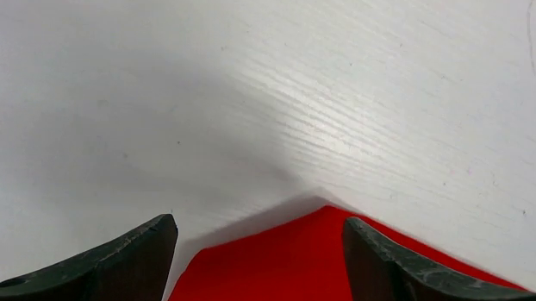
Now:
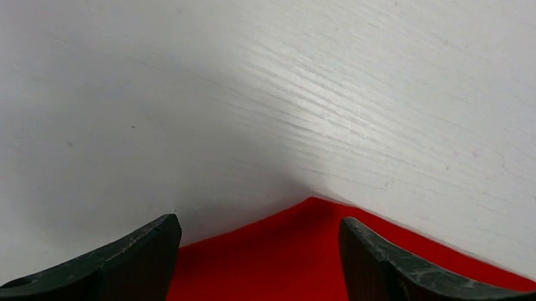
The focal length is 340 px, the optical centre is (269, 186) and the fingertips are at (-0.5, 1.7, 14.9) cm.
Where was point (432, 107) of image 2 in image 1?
[431, 131]
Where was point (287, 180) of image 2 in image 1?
[302, 190]
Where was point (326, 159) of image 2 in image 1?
[338, 173]
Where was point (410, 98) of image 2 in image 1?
[412, 123]
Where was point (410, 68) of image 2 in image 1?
[413, 98]
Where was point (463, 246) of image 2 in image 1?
[459, 253]
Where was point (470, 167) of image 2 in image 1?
[464, 183]
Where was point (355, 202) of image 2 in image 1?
[364, 211]
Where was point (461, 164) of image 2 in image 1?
[456, 180]
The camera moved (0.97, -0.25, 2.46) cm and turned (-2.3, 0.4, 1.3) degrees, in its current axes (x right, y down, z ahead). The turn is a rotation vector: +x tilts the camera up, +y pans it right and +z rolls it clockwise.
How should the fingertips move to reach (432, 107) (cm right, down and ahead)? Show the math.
In image 1: (431, 131)
Lens distortion: small
With the camera's turn undone = (431, 131) rotated by (2.3, -0.4, -1.3) degrees = (428, 113)
Shift in y = 113 - 107 = 6 px, too small to triangulate
Depth by eye: about 15.6 cm
Right of the camera = (x - centre x) * depth / focal length = (432 - 269) * 15.6 / 340 = 7.5 cm
Down from the camera = (y - centre y) * depth / focal length = (107 - 186) * 15.6 / 340 = -3.6 cm
Offset = (right, down, depth) - fingertips = (7.5, -3.6, 15.6) - (-0.5, 1.7, 14.9) = (8.0, -5.3, 0.7) cm
Between the fingers? no
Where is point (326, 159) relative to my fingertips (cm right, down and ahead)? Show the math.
In image 1: (338, 173)
Lens distortion: small
With the camera's turn undone = (338, 173) rotated by (2.3, -0.4, -1.3) degrees = (335, 158)
Shift in x = 335 - 326 = 9 px, too small to triangulate
Depth by eye: about 15.6 cm
Right of the camera = (x - centre x) * depth / focal length = (326 - 269) * 15.6 / 340 = 2.6 cm
Down from the camera = (y - centre y) * depth / focal length = (159 - 186) * 15.6 / 340 = -1.2 cm
Offset = (right, down, depth) - fingertips = (2.6, -1.2, 15.6) - (-0.5, 1.7, 14.9) = (3.1, -2.9, 0.7) cm
Between the fingers? no
